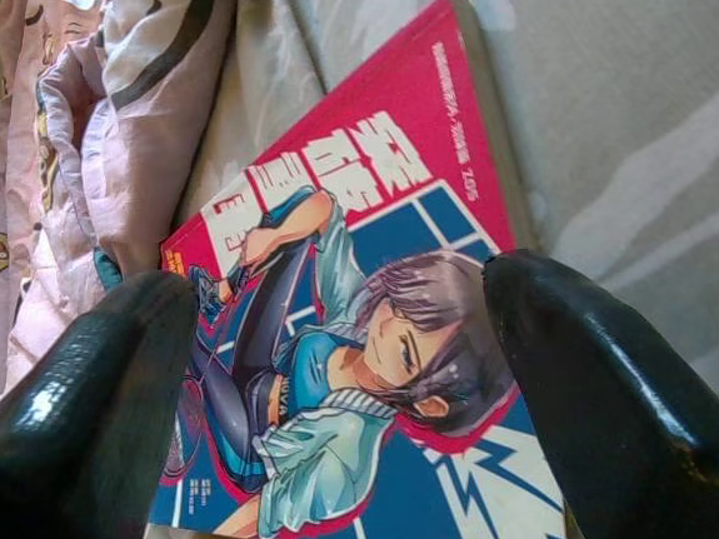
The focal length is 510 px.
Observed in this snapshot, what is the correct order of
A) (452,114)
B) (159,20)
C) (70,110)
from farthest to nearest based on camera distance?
(70,110) > (159,20) > (452,114)

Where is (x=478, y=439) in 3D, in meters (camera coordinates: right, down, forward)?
(0.027, 0.039, 0.116)

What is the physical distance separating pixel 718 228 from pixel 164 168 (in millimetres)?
253

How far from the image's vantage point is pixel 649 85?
0.337 ft

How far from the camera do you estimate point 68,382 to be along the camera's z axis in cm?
5.9

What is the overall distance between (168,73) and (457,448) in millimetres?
231

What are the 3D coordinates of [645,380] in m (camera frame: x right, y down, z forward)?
(0.035, 0.014, 0.062)

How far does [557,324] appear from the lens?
0.259 ft

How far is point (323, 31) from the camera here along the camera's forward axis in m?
0.198

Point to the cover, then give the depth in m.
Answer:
(360,349), 0.148 m

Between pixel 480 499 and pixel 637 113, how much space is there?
90 millimetres

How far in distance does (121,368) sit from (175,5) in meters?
0.231

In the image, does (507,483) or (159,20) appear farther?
(159,20)

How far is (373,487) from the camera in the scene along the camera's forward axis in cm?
13.9

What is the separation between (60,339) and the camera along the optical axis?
0.068 metres

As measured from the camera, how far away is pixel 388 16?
0.547ft

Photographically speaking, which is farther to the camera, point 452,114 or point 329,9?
point 329,9

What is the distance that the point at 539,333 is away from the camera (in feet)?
0.282
